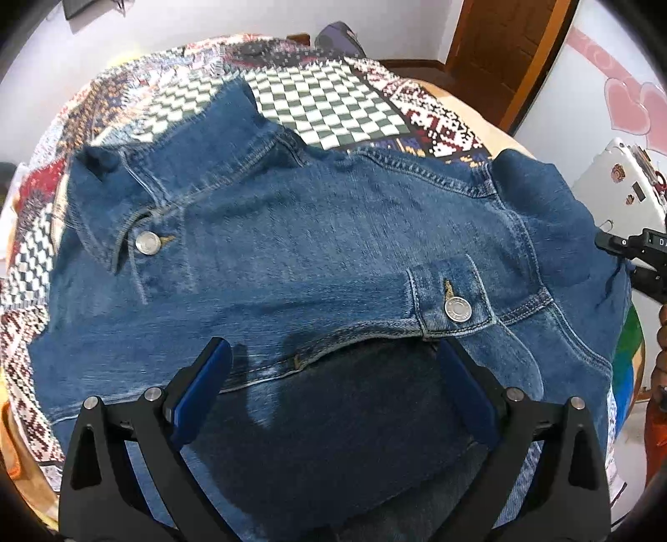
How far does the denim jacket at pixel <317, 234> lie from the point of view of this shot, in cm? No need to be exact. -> It's about 17 cm away.
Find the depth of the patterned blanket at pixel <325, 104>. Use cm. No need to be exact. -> Roughly 24 cm from the viewpoint.
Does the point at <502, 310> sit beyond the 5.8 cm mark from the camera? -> Yes.
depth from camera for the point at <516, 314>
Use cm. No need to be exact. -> The depth is 14 cm.
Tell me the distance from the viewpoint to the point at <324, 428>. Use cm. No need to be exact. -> Close to 11 cm.
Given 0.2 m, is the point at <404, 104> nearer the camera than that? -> No.
